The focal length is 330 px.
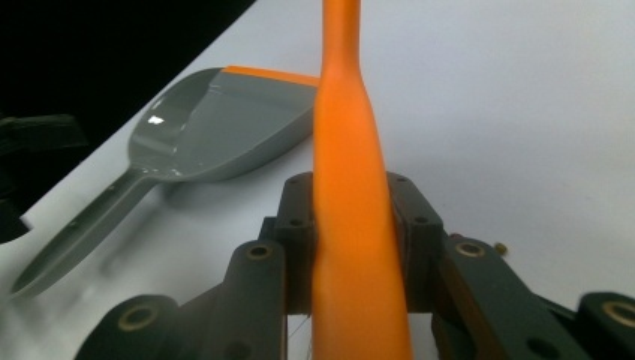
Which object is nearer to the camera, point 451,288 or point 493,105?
point 451,288

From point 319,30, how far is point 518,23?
18.0 centimetres

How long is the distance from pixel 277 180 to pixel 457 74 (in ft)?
0.47

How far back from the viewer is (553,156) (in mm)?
160

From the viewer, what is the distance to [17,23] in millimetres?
681

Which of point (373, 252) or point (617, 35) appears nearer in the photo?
point (373, 252)

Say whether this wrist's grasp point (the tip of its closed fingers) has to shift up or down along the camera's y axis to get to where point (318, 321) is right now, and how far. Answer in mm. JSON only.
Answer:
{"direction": "down", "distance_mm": 24}

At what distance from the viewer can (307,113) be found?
0.22m

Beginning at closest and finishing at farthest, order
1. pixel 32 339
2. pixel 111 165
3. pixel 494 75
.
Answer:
pixel 494 75 → pixel 32 339 → pixel 111 165

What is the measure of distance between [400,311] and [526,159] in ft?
0.44

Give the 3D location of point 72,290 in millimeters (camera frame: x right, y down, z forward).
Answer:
(-182, 83, 241)

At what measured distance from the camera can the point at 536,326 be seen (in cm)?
4.8

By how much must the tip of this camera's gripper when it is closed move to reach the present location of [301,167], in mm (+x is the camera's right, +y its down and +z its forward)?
(-19, -15, 113)

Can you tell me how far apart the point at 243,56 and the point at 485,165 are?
29.4cm

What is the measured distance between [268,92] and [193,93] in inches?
3.74

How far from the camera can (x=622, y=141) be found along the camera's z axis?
152 mm

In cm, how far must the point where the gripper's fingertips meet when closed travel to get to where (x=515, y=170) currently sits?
10.5

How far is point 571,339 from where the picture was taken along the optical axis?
4.5cm

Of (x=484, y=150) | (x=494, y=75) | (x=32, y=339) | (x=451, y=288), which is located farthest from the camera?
(x=32, y=339)

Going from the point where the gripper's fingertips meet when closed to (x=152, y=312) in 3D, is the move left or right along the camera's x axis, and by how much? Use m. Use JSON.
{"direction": "left", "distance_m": 0.038}

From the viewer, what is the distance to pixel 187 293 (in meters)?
0.20

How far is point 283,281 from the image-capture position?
6.1 centimetres

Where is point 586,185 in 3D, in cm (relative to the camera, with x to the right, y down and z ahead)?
(12.2, 0.3, 14.6)

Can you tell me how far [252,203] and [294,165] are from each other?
0.127 feet

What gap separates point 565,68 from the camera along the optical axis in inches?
7.41

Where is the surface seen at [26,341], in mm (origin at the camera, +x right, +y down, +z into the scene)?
(-204, 114, 228)

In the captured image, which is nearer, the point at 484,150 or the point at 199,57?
the point at 484,150
